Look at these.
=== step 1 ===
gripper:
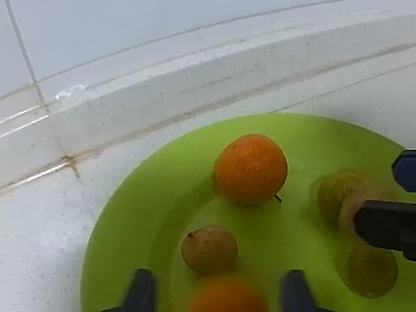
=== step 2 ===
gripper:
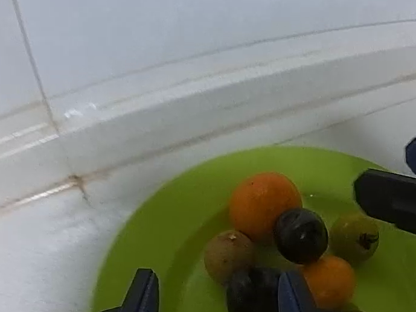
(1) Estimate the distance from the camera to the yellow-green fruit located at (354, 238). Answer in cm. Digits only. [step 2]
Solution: 18.7
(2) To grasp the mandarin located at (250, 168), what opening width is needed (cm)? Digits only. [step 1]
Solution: 4.1
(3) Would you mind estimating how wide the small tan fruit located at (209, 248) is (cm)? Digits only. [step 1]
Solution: 2.8
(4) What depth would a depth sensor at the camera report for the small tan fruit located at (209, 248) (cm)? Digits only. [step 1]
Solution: 17.6
